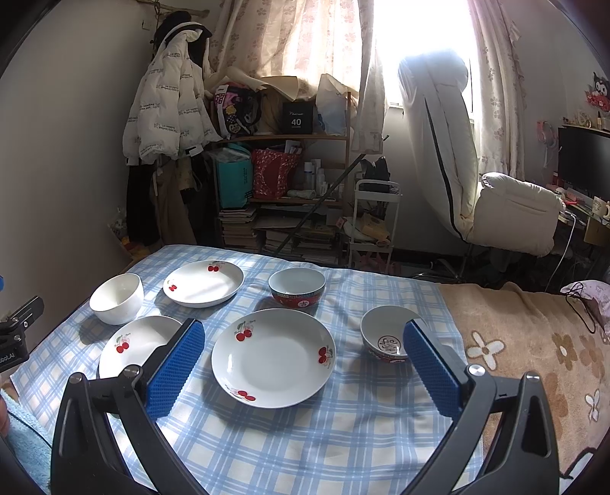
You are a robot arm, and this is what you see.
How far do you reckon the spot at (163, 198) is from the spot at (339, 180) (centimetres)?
Straight line: 90.9 cm.

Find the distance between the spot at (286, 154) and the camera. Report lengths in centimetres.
Around 105.9 cm.

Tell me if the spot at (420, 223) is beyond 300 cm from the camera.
No

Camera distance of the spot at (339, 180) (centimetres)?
Looks like 103.3 cm.

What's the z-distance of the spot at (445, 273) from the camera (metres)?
Looks like 1.180 m.

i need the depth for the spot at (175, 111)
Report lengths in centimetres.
Estimated at 77.5 cm.

